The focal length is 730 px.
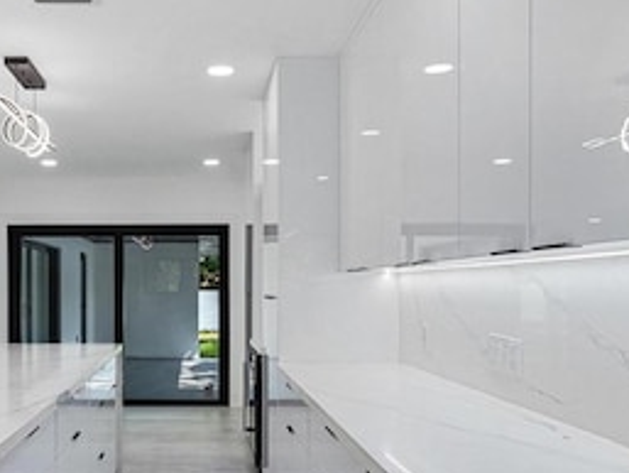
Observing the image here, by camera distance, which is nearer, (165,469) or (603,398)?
(603,398)

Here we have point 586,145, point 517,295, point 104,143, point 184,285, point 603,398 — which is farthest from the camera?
point 184,285

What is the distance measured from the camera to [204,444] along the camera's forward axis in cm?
586

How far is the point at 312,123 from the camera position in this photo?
398cm

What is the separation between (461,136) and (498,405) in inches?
36.0

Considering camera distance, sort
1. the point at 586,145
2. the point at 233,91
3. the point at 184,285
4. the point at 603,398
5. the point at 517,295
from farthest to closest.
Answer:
the point at 184,285 > the point at 233,91 > the point at 517,295 > the point at 603,398 > the point at 586,145

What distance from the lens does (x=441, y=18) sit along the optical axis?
2.33 m

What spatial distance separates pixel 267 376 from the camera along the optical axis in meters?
4.26

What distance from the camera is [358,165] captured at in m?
3.38

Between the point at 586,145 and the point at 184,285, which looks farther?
the point at 184,285

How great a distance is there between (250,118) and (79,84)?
139 cm

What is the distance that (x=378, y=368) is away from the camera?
3559 millimetres

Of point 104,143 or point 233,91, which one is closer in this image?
point 233,91

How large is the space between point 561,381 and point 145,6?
87.5 inches

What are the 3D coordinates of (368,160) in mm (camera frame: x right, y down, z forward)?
(197, -304, 3175)

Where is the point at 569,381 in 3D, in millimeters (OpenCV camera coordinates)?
(667, 401, 2124)

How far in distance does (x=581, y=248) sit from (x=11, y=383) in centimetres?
215

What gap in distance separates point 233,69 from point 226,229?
403cm

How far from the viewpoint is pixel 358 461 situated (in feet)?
6.08

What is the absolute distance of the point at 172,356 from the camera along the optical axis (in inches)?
311

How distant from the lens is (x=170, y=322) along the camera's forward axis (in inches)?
314

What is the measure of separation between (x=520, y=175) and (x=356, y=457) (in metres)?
0.78

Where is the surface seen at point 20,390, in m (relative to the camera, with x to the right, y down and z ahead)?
(-1.08, 0.57, 2.50)
